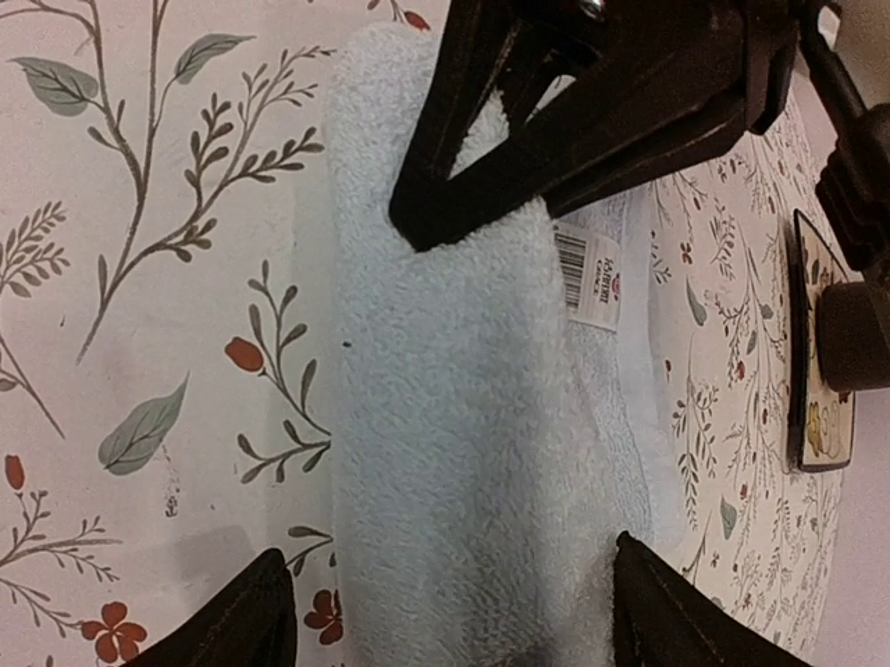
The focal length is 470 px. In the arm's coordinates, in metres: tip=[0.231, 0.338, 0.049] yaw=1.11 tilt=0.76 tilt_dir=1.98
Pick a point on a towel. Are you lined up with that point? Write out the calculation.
Towel: pixel (480, 506)
Where the gripper would land, going straight down: (453, 572)
Error right in the picture ≈ 0.001 m
Error up in the picture ≈ 0.017 m
Picture right, in the arm's axes = (cos(yaw), sin(yaw)) = (cos(1.11), sin(1.11)) = (0.445, 0.896)
Picture up, in the arm's axes = (-sin(yaw), cos(yaw)) = (-0.896, 0.445)
Move = error right · picture right + error up · picture up = 0.001 · (0.445, 0.896) + 0.017 · (-0.896, 0.445) = (-0.015, 0.008) m
New position = tip + move = (0.231, 0.338) + (-0.015, 0.008) = (0.216, 0.346) m
Length of the move = √((-0.015)² + 0.008²) = 0.017 m
Lined up (within 0.02 m)? 0.017 < 0.02, so yes
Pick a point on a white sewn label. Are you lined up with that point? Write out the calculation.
White sewn label: pixel (588, 253)
Where the gripper would land, going straight down: (453, 572)
Error right in the picture ≈ 0.066 m
Error up in the picture ≈ 0.083 m
Picture right, in the arm's axes = (cos(yaw), sin(yaw)) = (cos(1.11), sin(1.11)) = (0.445, 0.896)
Picture up, in the arm's axes = (-sin(yaw), cos(yaw)) = (-0.896, 0.445)
Move = error right · picture right + error up · picture up = 0.066 · (0.445, 0.896) + 0.083 · (-0.896, 0.445) = (-0.045, 0.096) m
New position = tip + move = (0.231, 0.338) + (-0.045, 0.096) = (0.186, 0.434) m
Length of the move = √((-0.045)² + 0.096²) = 0.106 m
Lined up (within 0.02 m)? 0.106 ≥ 0.02, so no
